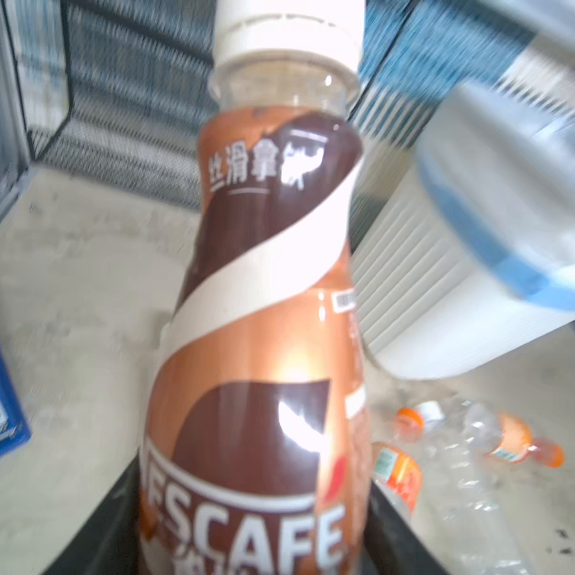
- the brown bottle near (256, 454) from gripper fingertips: 41 mm
